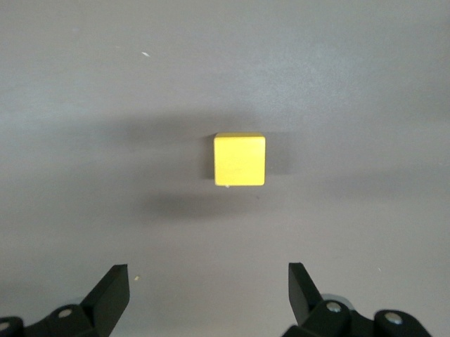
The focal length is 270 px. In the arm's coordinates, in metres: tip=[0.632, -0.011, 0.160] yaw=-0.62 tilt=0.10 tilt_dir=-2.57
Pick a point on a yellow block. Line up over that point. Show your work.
Yellow block: pixel (240, 152)
Spot straight below the gripper: (221, 189)
Error right in the picture ≈ 0.022 m
Error up in the picture ≈ 0.052 m
Picture right, in the arm's axes = (cos(yaw), sin(yaw)) = (cos(-0.62), sin(-0.62)) = (0.814, -0.581)
Picture up, in the arm's axes = (-sin(yaw), cos(yaw)) = (0.581, 0.814)
Move = error right · picture right + error up · picture up = 0.022 · (0.814, -0.581) + 0.052 · (0.581, 0.814) = (0.048, 0.030) m
New position = tip + move = (0.632, -0.011) + (0.048, 0.030) = (0.680, 0.019) m
Length of the move = √(0.048² + 0.030²) = 0.057 m
Lined up already (within 0.02 m)? 0.057 ≥ 0.02, so no
